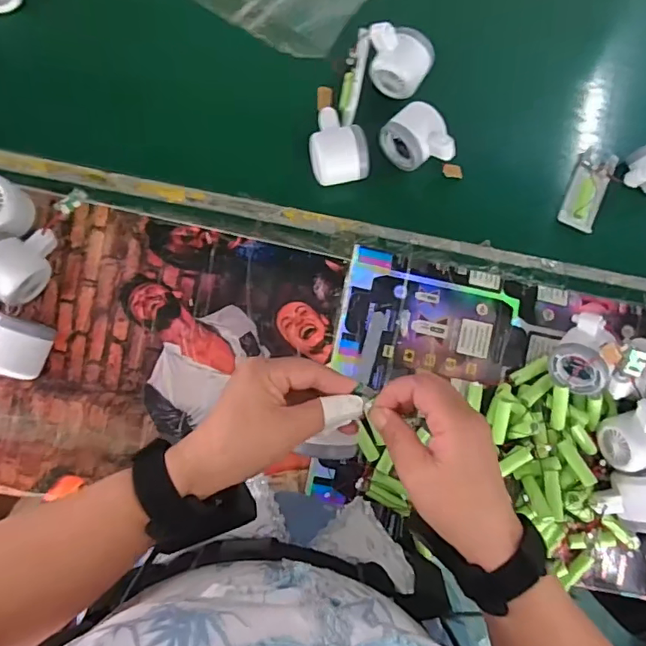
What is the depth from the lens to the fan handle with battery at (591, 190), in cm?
61.0
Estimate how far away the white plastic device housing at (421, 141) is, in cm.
58.0
